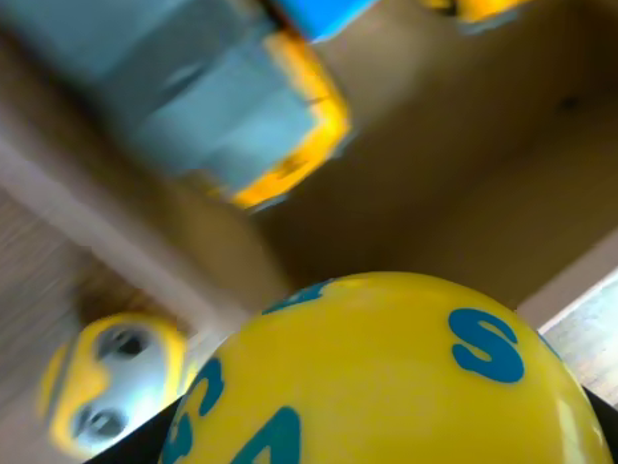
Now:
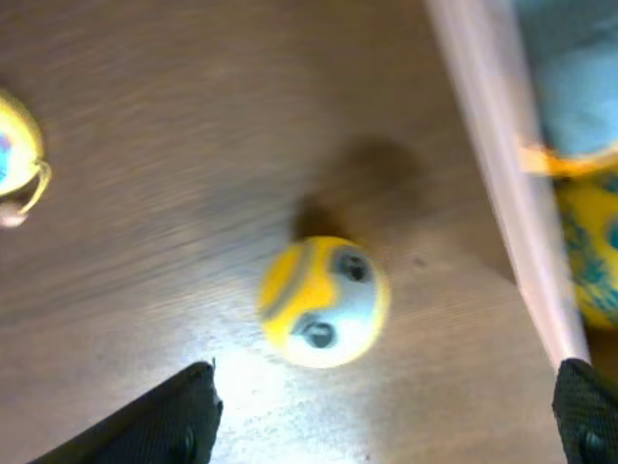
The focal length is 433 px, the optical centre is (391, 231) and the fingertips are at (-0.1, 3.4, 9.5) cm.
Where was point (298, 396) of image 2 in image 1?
out of view
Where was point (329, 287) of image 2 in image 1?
[98, 374]
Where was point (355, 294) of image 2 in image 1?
[135, 368]
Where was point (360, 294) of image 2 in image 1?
[143, 364]
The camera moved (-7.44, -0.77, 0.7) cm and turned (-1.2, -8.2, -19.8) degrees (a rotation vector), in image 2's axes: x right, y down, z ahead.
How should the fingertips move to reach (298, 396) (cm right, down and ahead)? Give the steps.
Same point in image 1: out of view, so can't triangulate
Estimated depth ≈ 27.0 cm
Right of the camera = (x − centre x) × depth ÷ focal length = (298 − 391) × 27.0 ÷ 433 = -5.8 cm
Down from the camera = (y − centre y) × depth ÷ focal length = (396 − 231) × 27.0 ÷ 433 = 10.3 cm
From the fingertips = (right, down, depth) − fingertips = (-5.8, 10.3, 27.0) − (-0.1, 3.4, 9.5) = (-5.7, 6.9, 17.5) cm
Between the fingers? no
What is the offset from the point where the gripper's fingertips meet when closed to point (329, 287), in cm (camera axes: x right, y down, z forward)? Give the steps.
Same point in image 1: (98, 374)
Lens distortion: small
Without the rotation = (98, 374) rotated by (1.2, 8.2, 19.8) degrees = (155, 265)
Disparity in x = 155 − 329 = -174 px
Pixels from centre = 155 − 391 = -236 px
Depth = (focal length × move right − pixels from centre × move ahead) ÷ disparity = (433 × (-7.44) − (-236) × 0.7) ÷ (-174) = (-3221.52 − (-165.2)) ÷ (-174) = -3056.32 ÷ (-174) = 17.6 cm
Right of the camera = (x − centre x) × depth ÷ focal length = (329 − 391) × 17.6 ÷ 433 = -2.5 cm
Down from the camera = (y − centre y) × depth ÷ focal length = (287 − 231) × 17.6 ÷ 433 = 2.3 cm
From the fingertips = (right, down, depth) − fingertips = (-2.5, 2.3, 17.6) − (-0.1, 3.4, 9.5) = (-2.4, -1.1, 8.1) cm
Between the fingers? no
